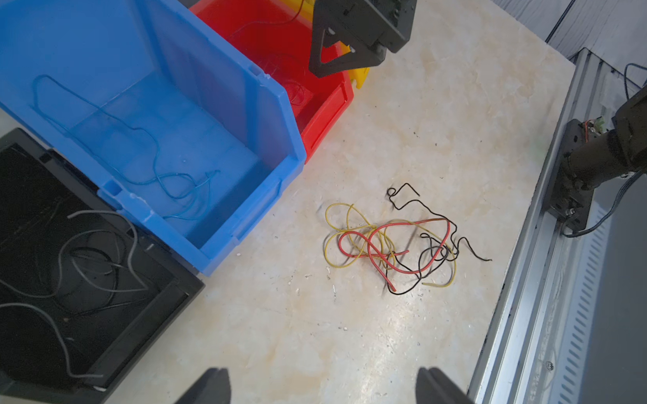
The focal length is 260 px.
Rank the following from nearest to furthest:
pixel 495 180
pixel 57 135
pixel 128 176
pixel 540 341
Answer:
pixel 57 135, pixel 128 176, pixel 540 341, pixel 495 180

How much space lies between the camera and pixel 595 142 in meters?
0.409

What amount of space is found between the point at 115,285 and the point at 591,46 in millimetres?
895

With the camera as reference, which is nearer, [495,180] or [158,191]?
[158,191]

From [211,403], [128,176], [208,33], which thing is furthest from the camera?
[128,176]

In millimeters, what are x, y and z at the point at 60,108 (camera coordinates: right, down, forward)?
(-258, -85, 257)

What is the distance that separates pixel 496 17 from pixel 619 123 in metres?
0.299

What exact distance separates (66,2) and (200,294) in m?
0.262

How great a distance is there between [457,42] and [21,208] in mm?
636

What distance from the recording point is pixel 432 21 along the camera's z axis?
50.1cm

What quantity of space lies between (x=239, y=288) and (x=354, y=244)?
139 millimetres

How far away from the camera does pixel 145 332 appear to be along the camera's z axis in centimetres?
20.7

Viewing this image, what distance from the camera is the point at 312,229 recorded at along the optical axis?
1.022 ft

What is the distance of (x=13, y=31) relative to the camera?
8.14 inches

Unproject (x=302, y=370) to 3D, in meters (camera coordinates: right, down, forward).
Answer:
(-0.022, 0.163, 0.255)

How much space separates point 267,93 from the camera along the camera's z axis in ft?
0.760

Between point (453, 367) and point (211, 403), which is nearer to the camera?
point (211, 403)

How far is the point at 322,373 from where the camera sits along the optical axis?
25.8 centimetres

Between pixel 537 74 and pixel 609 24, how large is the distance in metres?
0.175

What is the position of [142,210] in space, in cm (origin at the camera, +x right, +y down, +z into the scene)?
(-12.1, 0.6, 17.0)

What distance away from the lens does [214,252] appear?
0.223 meters

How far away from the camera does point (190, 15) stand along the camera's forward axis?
232 mm
